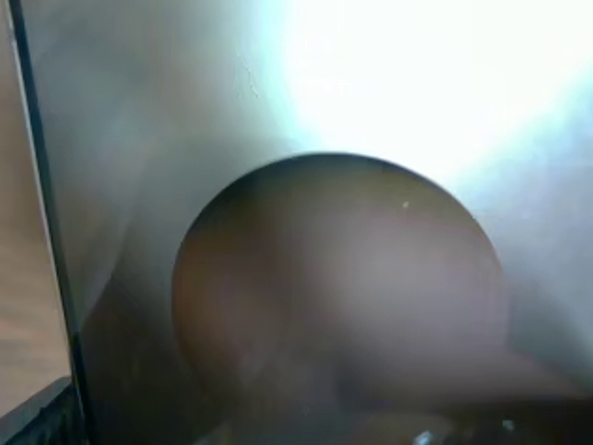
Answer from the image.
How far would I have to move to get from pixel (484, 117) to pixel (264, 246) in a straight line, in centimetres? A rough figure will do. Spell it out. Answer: Three centimetres.
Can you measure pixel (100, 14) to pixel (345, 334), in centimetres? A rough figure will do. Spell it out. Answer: Five centimetres.
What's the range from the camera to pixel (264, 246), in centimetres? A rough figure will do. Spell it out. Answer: Eight centimetres.
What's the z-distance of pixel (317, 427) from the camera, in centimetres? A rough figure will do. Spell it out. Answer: Nine centimetres.
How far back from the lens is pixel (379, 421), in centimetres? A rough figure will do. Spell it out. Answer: Nine centimetres.
